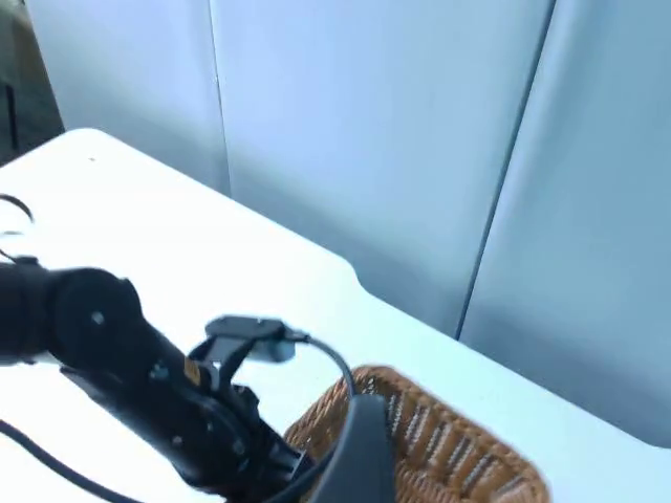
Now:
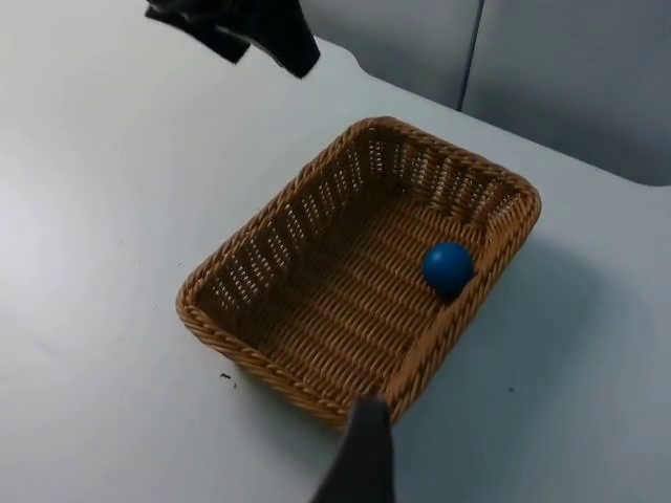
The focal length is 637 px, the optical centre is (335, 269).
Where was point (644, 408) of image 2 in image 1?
out of view
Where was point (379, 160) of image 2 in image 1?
hidden
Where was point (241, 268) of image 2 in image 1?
out of view
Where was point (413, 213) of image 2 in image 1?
[408, 480]
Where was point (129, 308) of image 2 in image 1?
out of view
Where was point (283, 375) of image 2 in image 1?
out of view
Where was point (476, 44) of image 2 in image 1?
[478, 273]
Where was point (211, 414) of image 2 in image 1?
out of view
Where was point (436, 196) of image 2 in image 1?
[432, 460]
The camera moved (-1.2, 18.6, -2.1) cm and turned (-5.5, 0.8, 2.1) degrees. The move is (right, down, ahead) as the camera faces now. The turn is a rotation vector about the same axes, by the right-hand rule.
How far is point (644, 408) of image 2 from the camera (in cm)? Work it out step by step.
In image 1: out of view, so can't triangulate
Estimated depth ~ 51.3 cm
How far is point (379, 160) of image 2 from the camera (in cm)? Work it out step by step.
In image 1: hidden, so can't triangulate
Estimated depth ~ 62.1 cm
